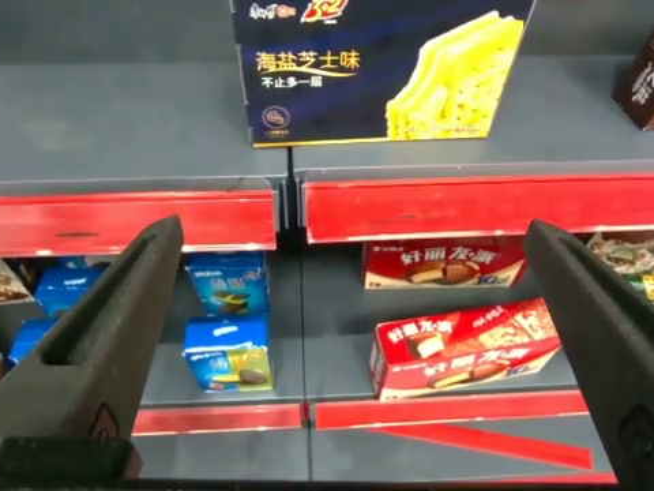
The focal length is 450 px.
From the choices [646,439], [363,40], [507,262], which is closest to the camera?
[646,439]

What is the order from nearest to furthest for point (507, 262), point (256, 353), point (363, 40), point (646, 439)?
1. point (646, 439)
2. point (363, 40)
3. point (256, 353)
4. point (507, 262)

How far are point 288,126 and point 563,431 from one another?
2.517 ft

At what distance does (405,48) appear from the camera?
263mm

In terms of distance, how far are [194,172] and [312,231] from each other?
0.289 ft

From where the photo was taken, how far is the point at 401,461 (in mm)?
762

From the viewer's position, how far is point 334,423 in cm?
63.5

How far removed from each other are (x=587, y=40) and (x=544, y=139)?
0.542 ft

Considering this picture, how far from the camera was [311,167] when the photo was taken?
0.993 ft

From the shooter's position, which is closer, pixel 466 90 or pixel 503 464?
pixel 466 90

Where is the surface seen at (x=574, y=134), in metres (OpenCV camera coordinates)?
(0.175, -0.079, 0.316)

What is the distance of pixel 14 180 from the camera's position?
0.283 m

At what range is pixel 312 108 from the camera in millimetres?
292

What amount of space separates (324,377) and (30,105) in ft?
1.568

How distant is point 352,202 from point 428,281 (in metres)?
0.450

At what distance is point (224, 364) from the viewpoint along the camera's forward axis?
0.563 m

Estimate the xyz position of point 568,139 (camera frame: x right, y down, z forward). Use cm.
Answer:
(16.9, -7.4, 31.3)

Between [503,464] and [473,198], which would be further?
[503,464]

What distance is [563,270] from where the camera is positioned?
10.3 centimetres

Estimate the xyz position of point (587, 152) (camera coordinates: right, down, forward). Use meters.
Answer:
(0.177, -0.064, 0.304)

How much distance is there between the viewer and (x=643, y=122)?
1.028 ft

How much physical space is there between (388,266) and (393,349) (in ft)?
0.529

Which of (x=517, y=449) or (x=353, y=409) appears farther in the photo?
(x=517, y=449)
